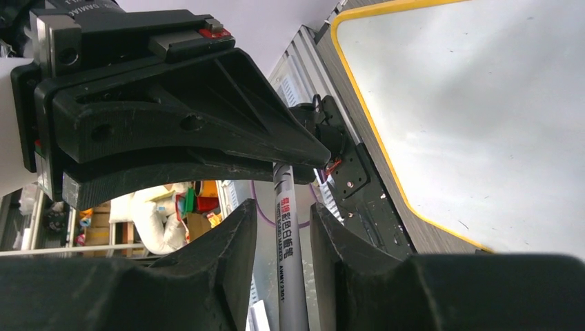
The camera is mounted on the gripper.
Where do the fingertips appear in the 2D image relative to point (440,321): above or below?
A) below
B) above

B

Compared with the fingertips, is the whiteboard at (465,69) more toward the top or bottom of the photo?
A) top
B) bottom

A

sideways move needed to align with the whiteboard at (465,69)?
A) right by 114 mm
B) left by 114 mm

A

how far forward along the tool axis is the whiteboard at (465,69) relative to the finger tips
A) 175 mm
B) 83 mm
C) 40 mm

B

